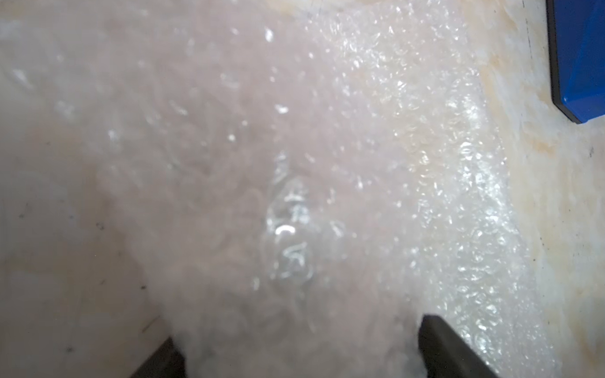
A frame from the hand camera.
The picture puts the spot at (380, 82) at a depth of 0.156 metres.
The picture puts the spot at (14, 118) at a depth of 0.085 metres.
The picture puts the spot at (123, 354) at a depth of 0.095 metres.
The picture puts the spot at (324, 22) at a depth of 0.143 metres.
The picture puts the spot at (314, 33) at a depth of 0.139 metres.
